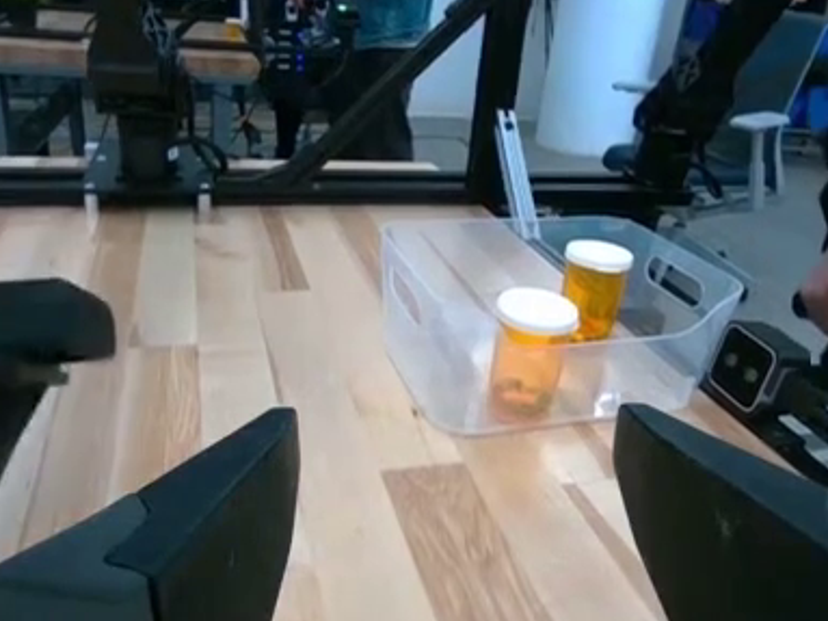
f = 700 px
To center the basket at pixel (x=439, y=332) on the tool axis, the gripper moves 0.01 meters to the right and 0.09 meters down.
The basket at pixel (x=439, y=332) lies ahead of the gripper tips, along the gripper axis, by 0.27 meters.
